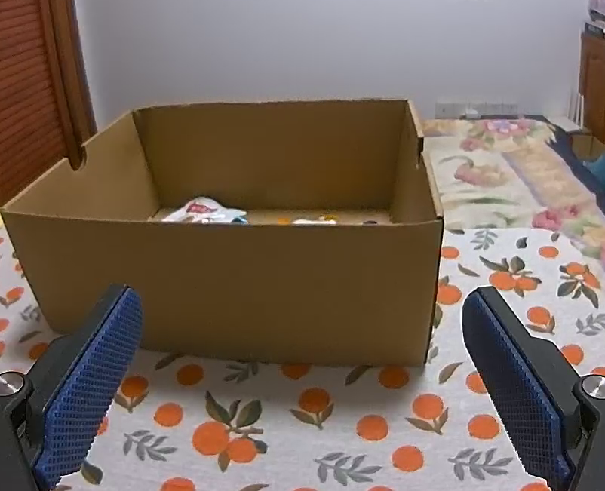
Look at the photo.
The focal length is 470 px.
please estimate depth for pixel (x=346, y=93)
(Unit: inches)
83.3 in
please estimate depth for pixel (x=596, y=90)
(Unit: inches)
68.9 in
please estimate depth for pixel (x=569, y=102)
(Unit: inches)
78.5 in
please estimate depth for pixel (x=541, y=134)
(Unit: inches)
51.4 in
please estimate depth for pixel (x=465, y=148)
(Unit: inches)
50.8 in
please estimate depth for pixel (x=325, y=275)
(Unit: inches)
10.8 in
